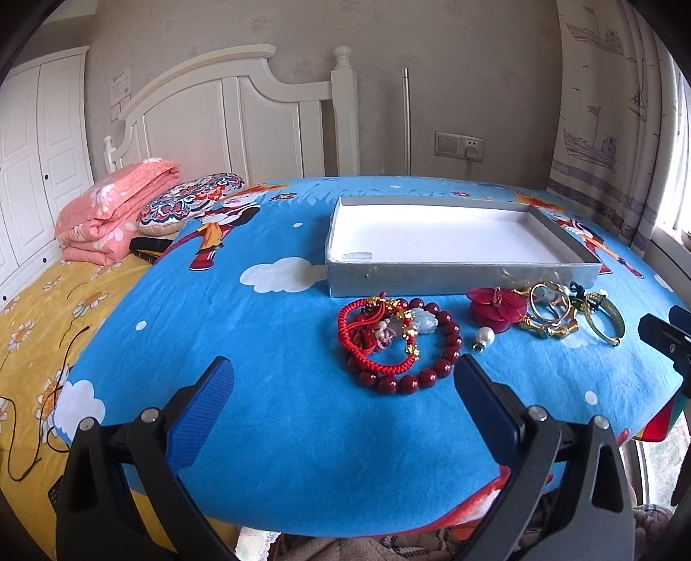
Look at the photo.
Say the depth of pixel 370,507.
about 8.8 cm

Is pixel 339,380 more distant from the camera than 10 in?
no

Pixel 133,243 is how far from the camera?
about 66.3 cm

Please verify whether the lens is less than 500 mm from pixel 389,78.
no

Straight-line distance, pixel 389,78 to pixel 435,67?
about 16.5 cm

